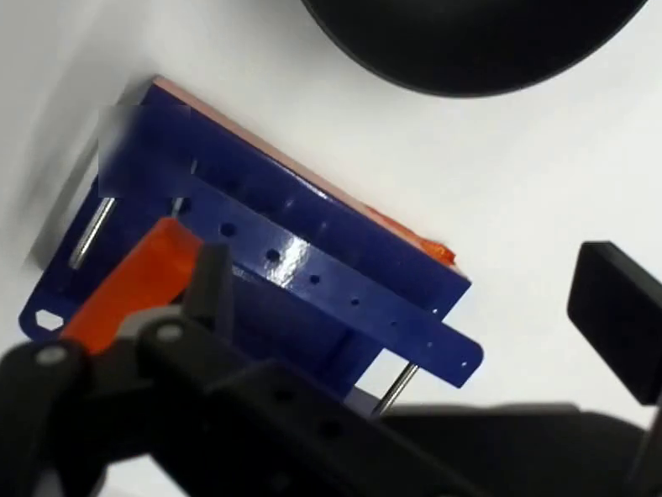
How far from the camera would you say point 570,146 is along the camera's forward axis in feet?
1.204

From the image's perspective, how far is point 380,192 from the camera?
14.11 inches

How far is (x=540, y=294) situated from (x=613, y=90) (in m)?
0.130

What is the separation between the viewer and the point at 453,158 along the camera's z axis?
0.358m

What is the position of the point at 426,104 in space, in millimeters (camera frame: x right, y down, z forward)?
(52, -79, 343)

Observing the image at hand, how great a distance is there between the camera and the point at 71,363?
99 millimetres

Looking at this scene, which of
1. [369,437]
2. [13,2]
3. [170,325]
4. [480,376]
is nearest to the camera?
[369,437]

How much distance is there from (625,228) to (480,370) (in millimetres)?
129

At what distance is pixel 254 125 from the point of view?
1.094 ft

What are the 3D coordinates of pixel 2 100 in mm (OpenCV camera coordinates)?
(-167, -75, 307)

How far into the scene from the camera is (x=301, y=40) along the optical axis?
0.321 m

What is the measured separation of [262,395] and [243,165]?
9.26 inches

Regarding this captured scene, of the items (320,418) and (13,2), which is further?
(13,2)

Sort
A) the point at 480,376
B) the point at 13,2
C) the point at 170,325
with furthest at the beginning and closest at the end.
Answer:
the point at 480,376 → the point at 13,2 → the point at 170,325

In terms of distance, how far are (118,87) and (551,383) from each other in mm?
339

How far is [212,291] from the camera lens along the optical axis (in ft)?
0.418

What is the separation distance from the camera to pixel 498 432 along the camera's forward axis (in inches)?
3.66

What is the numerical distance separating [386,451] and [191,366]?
37mm

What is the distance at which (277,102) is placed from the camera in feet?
1.083

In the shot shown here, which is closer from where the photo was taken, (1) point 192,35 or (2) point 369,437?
(2) point 369,437

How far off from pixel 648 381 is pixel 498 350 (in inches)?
11.47

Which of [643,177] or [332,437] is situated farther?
[643,177]

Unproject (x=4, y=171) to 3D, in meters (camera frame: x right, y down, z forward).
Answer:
(-0.173, -0.041, 0.320)
